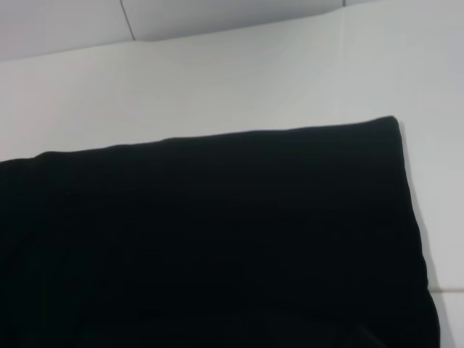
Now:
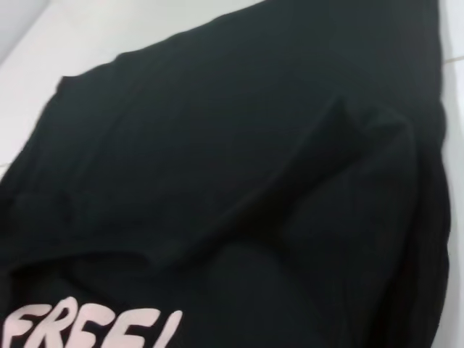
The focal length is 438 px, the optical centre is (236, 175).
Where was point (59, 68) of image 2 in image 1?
out of view
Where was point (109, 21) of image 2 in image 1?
[32, 120]
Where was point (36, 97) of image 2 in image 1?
out of view
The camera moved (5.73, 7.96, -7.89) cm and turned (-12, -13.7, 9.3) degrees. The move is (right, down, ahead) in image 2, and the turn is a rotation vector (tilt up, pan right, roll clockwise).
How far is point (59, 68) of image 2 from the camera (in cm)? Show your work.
In image 1: out of view, so can't triangulate
Depth ≈ 74.0 cm
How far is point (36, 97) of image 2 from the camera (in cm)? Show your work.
In image 1: out of view, so can't triangulate
Depth ≈ 70.8 cm
